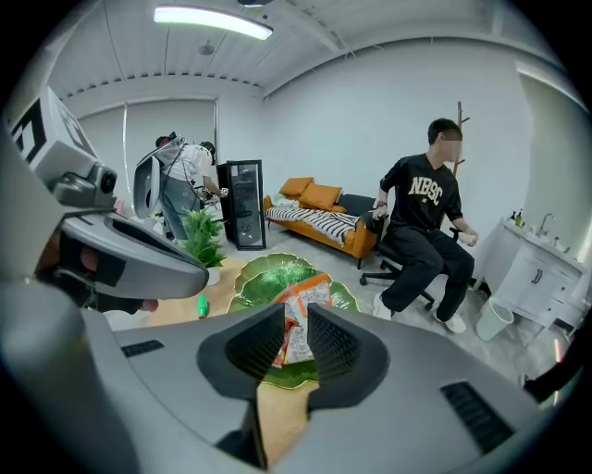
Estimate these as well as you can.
(1) How far does the spot at pixel (376, 256) lie from the point of view of this shot, in feet?
Solution: Roughly 5.0 ft from the viewpoint.
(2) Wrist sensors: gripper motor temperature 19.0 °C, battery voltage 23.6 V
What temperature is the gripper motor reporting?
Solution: The gripper motor is reporting 19.0 °C.
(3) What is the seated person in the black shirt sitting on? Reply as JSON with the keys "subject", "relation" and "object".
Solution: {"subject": "person in black shirt", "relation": "on", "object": "office chair"}
(4) Roughly how far is the spot at pixel (331, 227) from the spot at pixel (376, 256) in the actual scene, in feet?
Solution: The distance is about 2.3 ft.
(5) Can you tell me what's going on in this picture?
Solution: A gripper is held over a snack-like packet on a green leaf-shaped dish, in a white room with a sofa, a sink cabinet, a seated person and someone else standing at the back.
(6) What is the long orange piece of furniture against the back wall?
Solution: A sofa
